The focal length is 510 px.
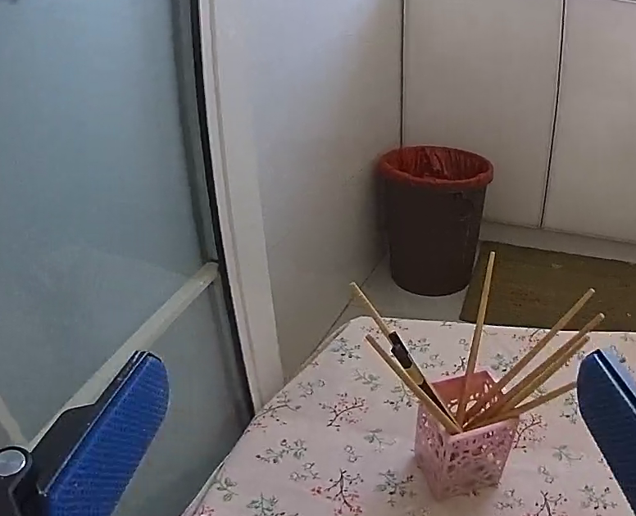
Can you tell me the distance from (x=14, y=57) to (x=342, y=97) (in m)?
0.763

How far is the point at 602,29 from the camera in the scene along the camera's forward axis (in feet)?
3.103

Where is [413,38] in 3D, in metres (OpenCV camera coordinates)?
(0.232, -0.550, 1.167)

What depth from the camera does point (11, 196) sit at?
264mm

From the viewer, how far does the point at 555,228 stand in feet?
4.084

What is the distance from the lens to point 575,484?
1.394 feet

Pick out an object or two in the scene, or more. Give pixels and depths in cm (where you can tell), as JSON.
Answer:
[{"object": "brown bin", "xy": [435, 227], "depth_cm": 108.5}, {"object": "pink lattice holder", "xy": [466, 448], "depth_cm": 40.3}, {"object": "woven mat", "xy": [573, 292]}]

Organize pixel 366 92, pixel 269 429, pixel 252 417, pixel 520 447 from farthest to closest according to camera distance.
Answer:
1. pixel 366 92
2. pixel 252 417
3. pixel 269 429
4. pixel 520 447

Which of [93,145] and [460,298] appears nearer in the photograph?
[93,145]

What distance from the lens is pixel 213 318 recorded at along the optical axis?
498 mm

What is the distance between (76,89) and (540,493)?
1.720 feet

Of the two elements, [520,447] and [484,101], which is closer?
[520,447]

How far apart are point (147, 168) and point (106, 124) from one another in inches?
2.32

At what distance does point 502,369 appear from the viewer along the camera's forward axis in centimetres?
57.8

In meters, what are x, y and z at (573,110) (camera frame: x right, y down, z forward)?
(0.612, -0.351, 1.073)

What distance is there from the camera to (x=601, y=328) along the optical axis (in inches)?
39.66

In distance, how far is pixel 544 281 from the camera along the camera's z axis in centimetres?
118.4

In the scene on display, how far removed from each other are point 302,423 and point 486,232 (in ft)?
3.216
